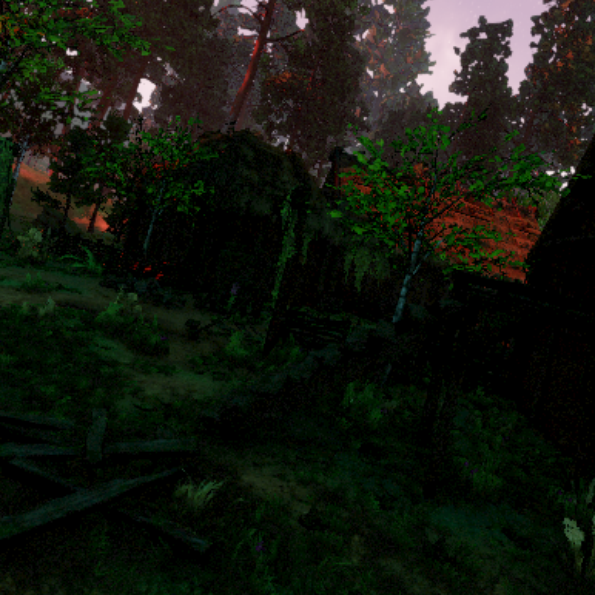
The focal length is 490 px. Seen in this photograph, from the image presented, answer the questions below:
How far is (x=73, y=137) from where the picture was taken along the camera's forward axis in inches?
1110

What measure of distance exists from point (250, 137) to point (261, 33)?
42968 mm

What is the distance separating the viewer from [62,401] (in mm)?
5520

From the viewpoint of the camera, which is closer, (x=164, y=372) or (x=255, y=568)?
(x=255, y=568)

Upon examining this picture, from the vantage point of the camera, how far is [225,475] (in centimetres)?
481

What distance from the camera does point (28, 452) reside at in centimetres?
442

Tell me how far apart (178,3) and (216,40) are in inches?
235

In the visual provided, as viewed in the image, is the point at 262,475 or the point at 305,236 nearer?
the point at 262,475

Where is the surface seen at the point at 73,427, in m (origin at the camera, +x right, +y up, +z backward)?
(-2.09, -1.20, -4.99)

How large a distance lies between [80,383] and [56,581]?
3.27m

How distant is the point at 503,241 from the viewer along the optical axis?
2510 cm

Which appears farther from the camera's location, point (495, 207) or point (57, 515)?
point (495, 207)

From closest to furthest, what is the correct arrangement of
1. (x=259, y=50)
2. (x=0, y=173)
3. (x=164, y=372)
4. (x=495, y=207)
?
1. (x=164, y=372)
2. (x=0, y=173)
3. (x=495, y=207)
4. (x=259, y=50)

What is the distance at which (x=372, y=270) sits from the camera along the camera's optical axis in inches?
892

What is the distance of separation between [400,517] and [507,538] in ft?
3.54

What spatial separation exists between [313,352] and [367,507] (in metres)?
2.50

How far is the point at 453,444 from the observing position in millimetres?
6916

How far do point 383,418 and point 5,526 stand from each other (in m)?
4.50

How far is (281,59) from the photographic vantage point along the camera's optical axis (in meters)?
70.7

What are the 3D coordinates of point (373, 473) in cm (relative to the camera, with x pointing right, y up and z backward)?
(86, -190, -556)

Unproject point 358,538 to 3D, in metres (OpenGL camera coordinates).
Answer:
(0.53, -1.97, -4.27)

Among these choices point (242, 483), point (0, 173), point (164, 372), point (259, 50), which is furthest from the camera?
point (259, 50)

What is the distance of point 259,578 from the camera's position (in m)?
3.57
